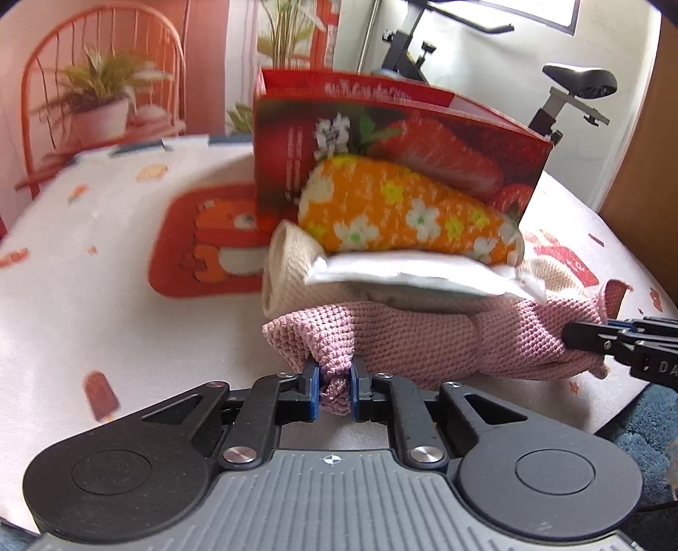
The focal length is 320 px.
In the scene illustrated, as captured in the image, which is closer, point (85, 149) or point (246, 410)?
point (246, 410)

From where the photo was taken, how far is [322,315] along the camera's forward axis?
14.4cm

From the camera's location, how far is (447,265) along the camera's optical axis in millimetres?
184

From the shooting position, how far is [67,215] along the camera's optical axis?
0.841ft

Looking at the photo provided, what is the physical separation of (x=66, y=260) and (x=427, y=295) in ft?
0.972

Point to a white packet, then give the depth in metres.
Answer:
(406,271), 0.171 metres

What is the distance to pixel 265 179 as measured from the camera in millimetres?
226

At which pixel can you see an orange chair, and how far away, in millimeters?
[151,133], 573 millimeters

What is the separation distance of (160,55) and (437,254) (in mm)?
693

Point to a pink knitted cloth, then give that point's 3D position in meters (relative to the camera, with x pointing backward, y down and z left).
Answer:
[423,334], at (-0.159, 0.026, -0.047)

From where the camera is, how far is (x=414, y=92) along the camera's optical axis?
0.372m

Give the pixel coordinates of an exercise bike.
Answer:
(571, 88)

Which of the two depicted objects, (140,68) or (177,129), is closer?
(140,68)

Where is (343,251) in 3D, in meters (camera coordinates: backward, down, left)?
(-0.211, -0.022, -0.007)

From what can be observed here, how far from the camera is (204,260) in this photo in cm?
22.9

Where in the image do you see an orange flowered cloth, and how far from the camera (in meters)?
(393,208), 0.208 meters

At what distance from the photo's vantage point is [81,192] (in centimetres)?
29.5

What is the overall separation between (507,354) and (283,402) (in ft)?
0.417

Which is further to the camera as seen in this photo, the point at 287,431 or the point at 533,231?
the point at 533,231

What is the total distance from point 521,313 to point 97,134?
2.501 feet

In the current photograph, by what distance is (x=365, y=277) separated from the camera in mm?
171

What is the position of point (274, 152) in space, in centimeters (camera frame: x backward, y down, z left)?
(-21.2, -9.5, 4.2)

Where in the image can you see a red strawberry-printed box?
(406, 140)
